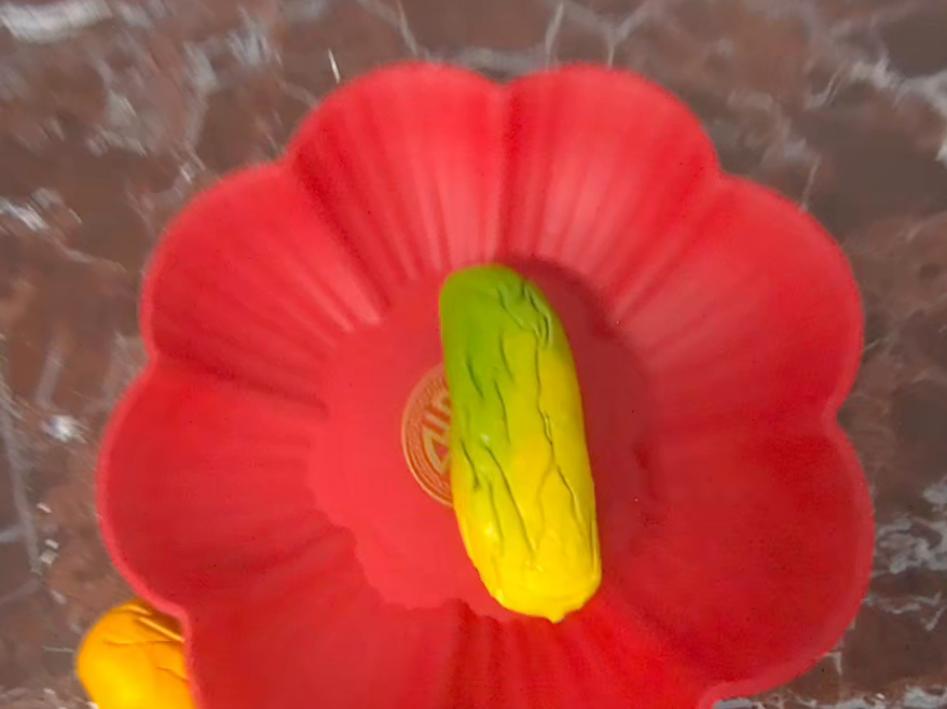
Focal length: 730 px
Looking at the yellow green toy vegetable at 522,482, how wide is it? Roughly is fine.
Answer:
roughly 4 cm
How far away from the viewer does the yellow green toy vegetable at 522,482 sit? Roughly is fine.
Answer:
roughly 23 cm
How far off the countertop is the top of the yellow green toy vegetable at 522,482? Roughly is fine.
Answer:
roughly 5 cm
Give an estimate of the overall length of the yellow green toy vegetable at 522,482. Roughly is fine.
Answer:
roughly 11 cm
